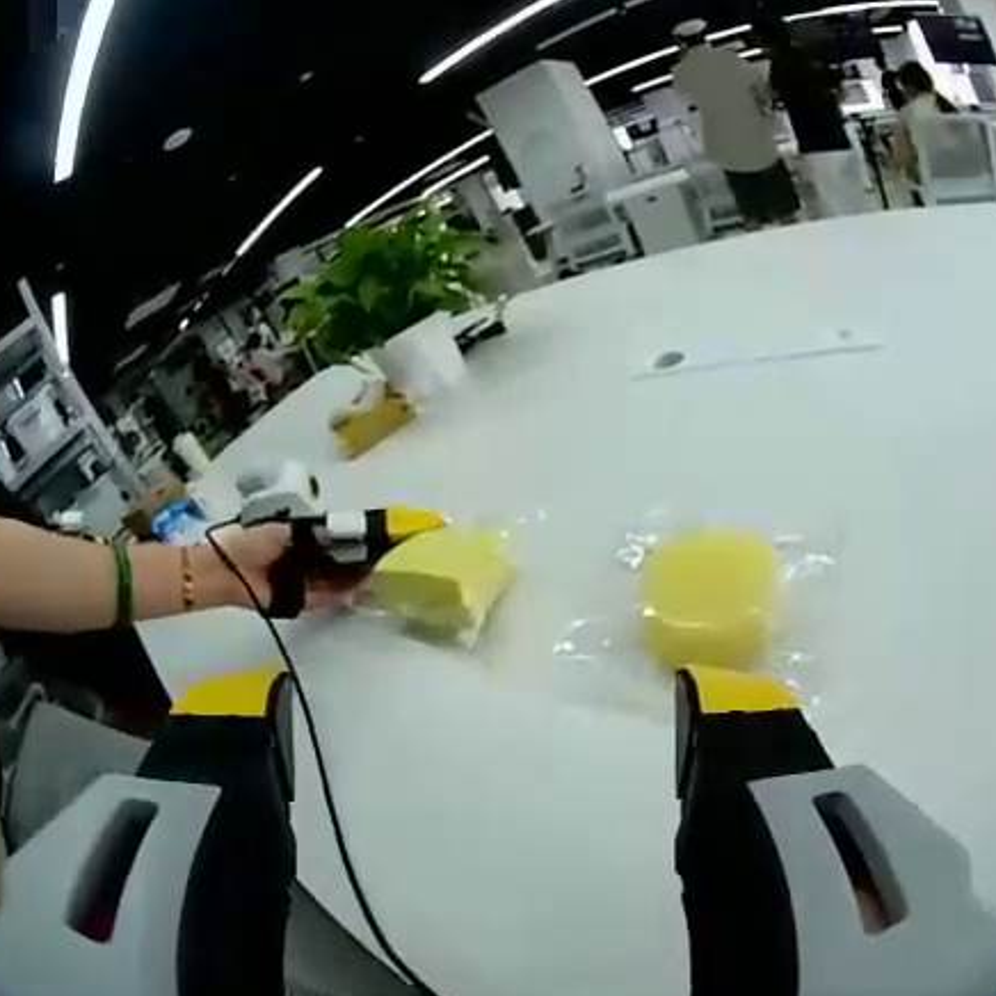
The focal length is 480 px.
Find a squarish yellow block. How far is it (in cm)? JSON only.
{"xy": [442, 581], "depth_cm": 31.9}
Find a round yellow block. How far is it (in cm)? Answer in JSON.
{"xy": [711, 595], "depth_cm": 21.4}
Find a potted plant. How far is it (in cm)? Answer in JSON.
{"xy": [396, 309], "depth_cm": 74.8}
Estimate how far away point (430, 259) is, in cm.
74.2
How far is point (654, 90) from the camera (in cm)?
434.5
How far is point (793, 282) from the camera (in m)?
0.543
